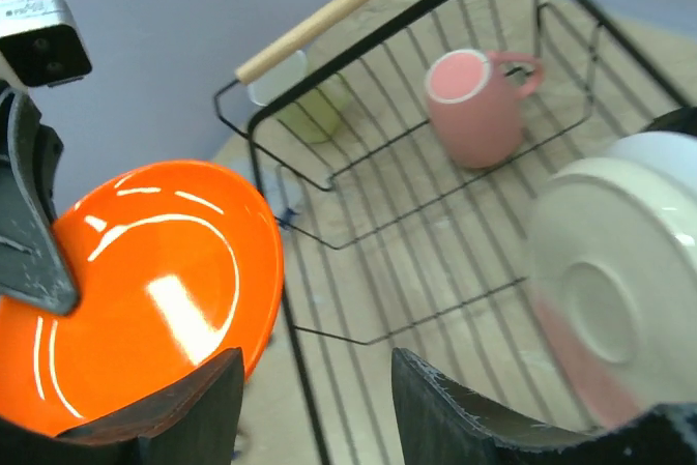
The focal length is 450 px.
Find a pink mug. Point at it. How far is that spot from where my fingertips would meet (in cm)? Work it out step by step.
Where the fingertips would meet: pixel (314, 352), depth ≈ 14.6 cm
Pink mug: pixel (473, 106), depth ≈ 39.1 cm
Forward = object depth - fingertip depth = 39.1 - 14.6 = 24.5 cm
Right of the fingertips ≈ 13.5 cm
Down from the fingertips ≈ -15.4 cm
Distance = sqrt(forward^2 + right^2 + down^2) = sqrt(24.5^2 + 13.5^2 + (-15.4)^2) = 31.9 cm
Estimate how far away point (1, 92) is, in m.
0.234
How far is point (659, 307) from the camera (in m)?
0.249
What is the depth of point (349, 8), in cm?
40.3
